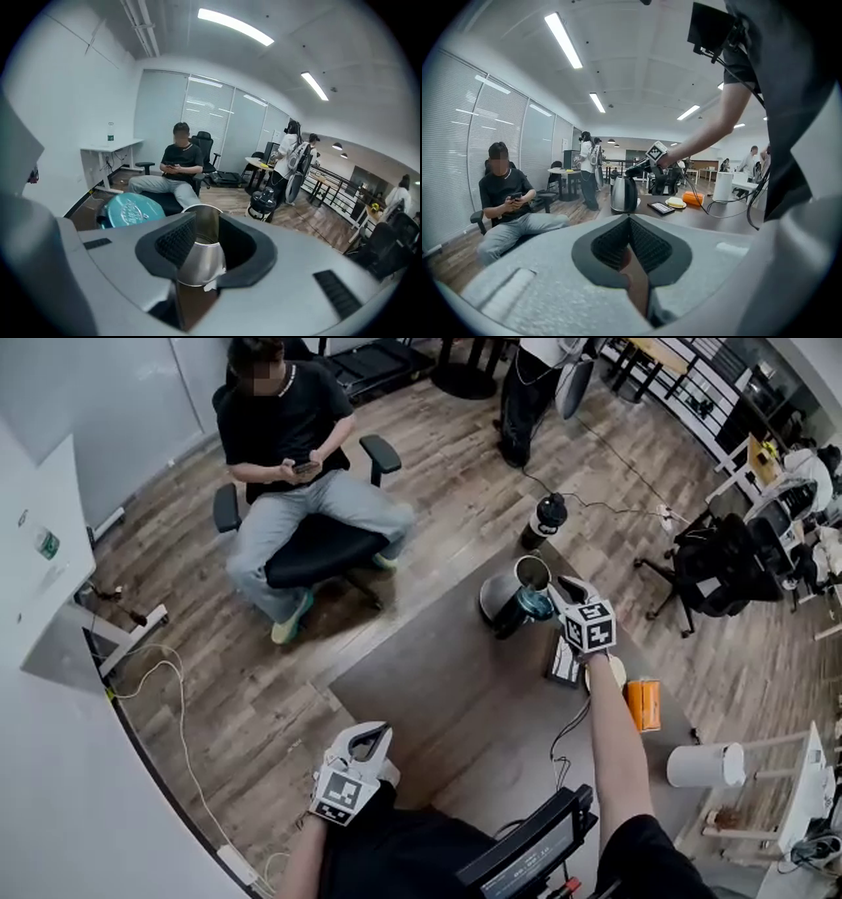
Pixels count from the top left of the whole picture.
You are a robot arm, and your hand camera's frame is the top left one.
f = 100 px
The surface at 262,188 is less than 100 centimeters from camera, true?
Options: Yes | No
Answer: No
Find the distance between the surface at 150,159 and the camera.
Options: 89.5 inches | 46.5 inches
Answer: 89.5 inches
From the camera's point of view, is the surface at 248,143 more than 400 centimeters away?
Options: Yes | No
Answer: No
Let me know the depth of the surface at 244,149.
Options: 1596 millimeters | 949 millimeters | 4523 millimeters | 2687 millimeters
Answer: 2687 millimeters
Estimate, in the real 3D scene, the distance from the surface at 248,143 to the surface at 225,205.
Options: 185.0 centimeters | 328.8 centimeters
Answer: 185.0 centimeters
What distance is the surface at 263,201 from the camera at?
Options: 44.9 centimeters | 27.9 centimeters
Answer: 27.9 centimeters
